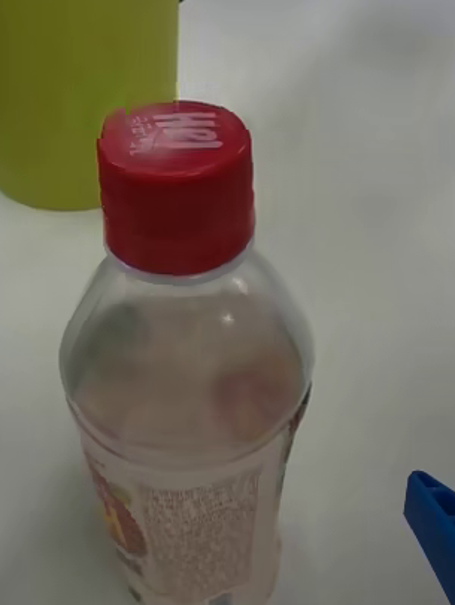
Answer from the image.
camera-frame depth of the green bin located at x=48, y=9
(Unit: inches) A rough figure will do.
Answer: about 13 inches
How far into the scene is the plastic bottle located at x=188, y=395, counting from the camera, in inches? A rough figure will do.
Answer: about 5 inches
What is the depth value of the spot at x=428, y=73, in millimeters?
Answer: about 623 millimeters
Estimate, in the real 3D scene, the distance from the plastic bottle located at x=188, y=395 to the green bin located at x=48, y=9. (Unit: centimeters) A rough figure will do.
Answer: about 30 centimeters
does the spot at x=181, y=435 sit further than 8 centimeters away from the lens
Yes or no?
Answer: yes
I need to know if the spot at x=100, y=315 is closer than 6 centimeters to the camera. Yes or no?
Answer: no
